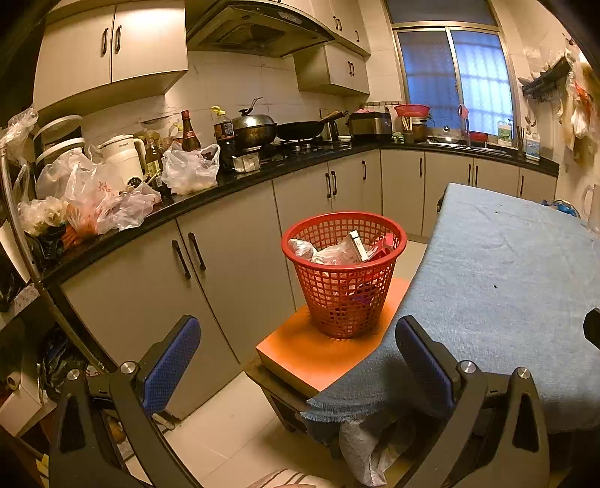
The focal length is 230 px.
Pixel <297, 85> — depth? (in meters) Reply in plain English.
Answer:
Pixel <297, 85> sits 1.485 meters from the camera.
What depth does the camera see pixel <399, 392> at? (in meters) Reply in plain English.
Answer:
The estimated depth of pixel <399, 392> from the camera is 0.172 meters.
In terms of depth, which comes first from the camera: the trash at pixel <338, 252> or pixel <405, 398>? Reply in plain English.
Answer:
The trash at pixel <338, 252> and pixel <405, 398> differ in depth, and the closer of them is pixel <405, 398>.
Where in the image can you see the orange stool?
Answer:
<319, 349>
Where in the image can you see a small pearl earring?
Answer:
I can't see the small pearl earring here.
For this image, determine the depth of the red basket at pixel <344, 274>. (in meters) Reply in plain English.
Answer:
Measured from the camera, the red basket at pixel <344, 274> is 0.311 meters away.
